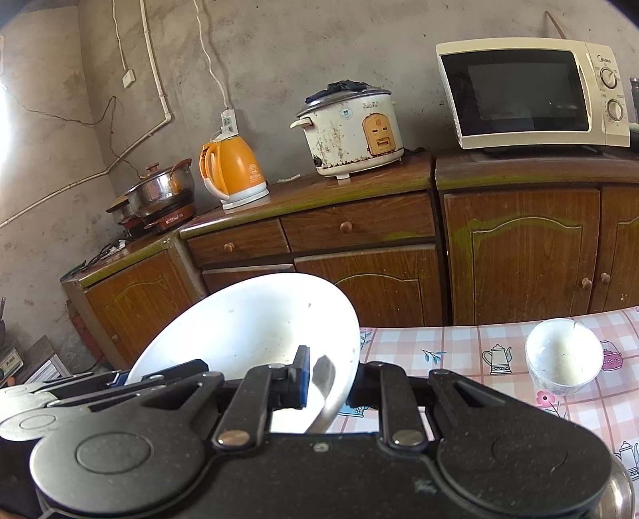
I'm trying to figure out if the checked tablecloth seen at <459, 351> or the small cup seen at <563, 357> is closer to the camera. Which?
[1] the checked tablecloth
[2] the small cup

2

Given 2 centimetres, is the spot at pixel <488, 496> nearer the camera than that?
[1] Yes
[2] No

2

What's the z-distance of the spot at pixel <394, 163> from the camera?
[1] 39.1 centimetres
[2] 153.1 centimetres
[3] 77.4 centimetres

3

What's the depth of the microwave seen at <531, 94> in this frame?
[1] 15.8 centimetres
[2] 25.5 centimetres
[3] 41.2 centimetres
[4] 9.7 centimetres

3

